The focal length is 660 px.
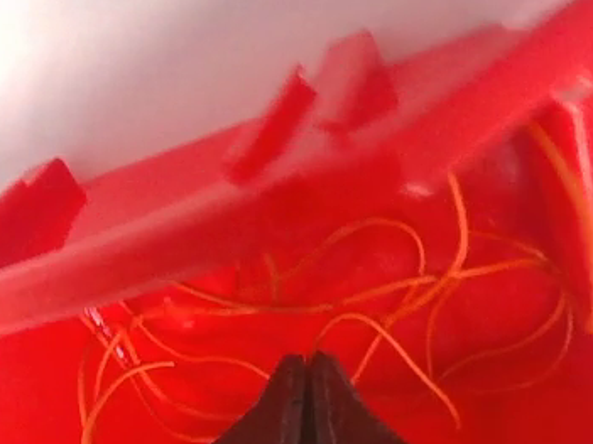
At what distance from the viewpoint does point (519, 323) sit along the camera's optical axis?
6.97 inches

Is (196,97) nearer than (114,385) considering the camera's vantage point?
Yes

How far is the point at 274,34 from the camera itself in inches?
6.36

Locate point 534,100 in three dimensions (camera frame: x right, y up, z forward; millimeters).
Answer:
(34, 17, 95)

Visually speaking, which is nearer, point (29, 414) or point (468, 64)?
point (468, 64)

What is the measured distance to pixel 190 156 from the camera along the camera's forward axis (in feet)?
0.56

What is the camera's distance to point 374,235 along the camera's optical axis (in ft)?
0.57

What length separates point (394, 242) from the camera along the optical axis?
0.17 meters

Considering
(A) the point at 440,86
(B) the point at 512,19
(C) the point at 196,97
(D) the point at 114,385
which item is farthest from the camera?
(D) the point at 114,385

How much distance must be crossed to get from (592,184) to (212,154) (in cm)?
8.9

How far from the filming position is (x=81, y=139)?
7.32 inches

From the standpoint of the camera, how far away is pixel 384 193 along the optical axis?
8.6 cm

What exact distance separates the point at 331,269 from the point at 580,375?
74mm

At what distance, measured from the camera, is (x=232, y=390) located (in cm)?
20.9

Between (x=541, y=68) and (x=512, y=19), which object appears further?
(x=512, y=19)

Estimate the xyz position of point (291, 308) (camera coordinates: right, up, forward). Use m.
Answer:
(-0.001, -0.025, 0.188)

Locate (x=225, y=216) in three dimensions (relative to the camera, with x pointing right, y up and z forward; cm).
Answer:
(-1.0, 0.1, 9.3)

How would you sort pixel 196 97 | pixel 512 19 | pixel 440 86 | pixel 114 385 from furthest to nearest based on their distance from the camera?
pixel 114 385
pixel 196 97
pixel 512 19
pixel 440 86

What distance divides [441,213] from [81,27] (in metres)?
0.10

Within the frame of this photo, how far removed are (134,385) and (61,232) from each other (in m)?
0.07

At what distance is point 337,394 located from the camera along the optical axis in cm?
11.2

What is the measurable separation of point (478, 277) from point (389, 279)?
0.02 meters

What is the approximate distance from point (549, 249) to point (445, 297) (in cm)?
3.1
